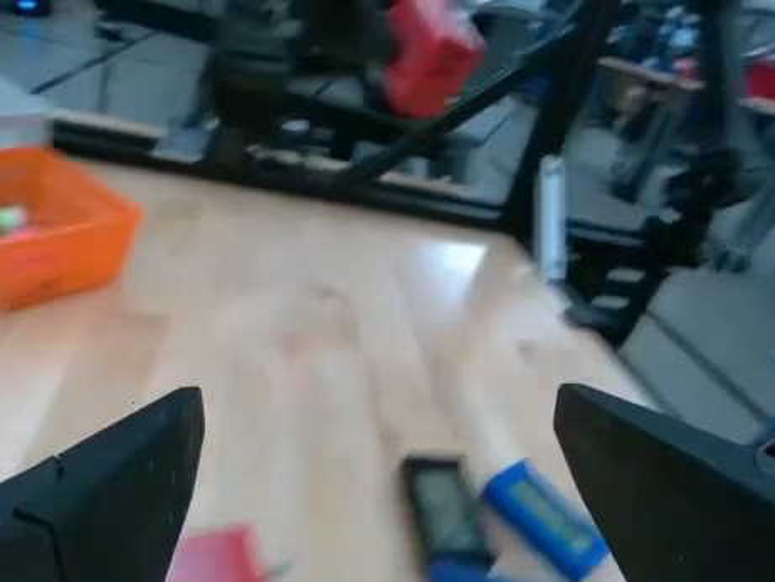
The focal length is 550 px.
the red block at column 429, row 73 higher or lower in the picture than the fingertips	Higher
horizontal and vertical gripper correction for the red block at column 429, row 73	Right 1.7 inches, up 2.9 inches
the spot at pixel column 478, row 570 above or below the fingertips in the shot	Below
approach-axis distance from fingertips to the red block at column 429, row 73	8.6 inches
